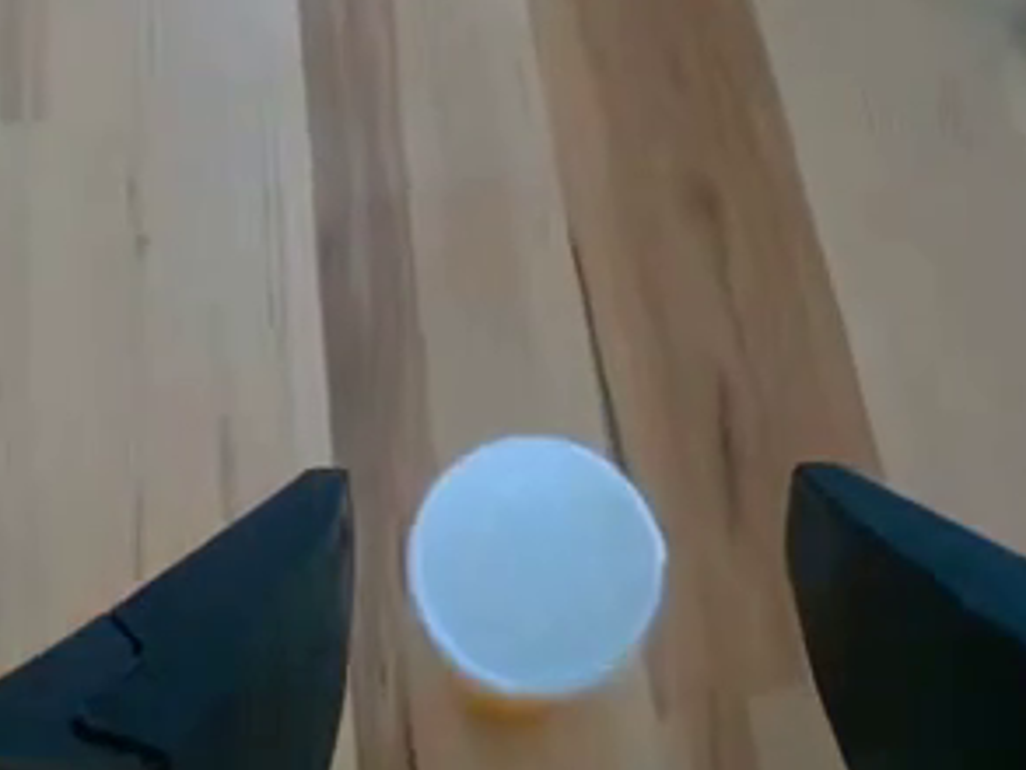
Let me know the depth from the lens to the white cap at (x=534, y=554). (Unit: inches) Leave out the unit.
4.6
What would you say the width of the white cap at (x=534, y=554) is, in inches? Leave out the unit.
1.0
